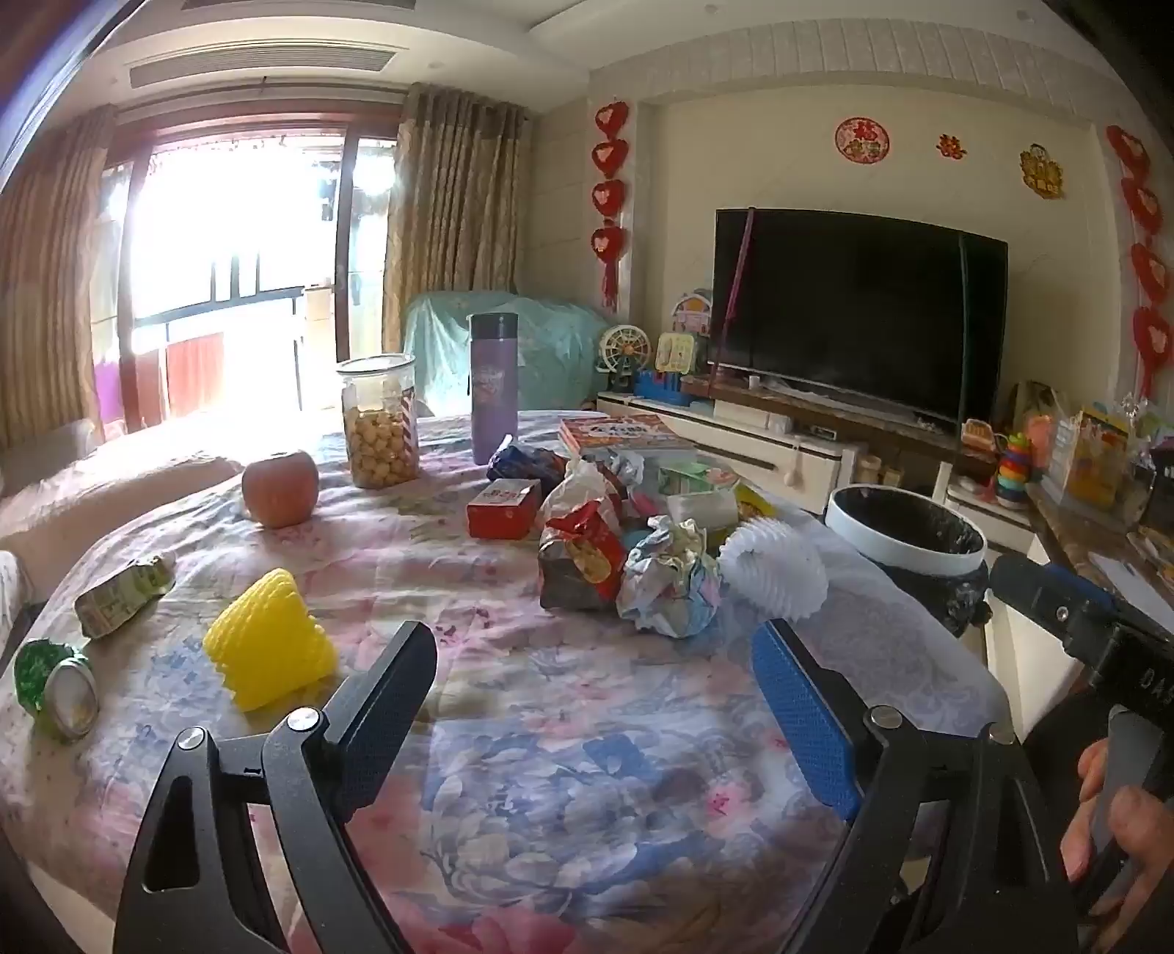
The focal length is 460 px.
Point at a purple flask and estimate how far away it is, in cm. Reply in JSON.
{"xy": [493, 386], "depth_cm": 53.1}
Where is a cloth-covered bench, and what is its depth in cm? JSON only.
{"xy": [557, 704], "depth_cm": 21.4}
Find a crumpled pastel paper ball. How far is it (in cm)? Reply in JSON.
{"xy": [668, 579], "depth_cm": 25.7}
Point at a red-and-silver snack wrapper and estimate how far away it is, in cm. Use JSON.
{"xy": [582, 557], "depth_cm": 27.8}
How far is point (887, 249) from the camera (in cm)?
111.7
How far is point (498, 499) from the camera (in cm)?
38.2
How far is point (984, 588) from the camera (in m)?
0.316
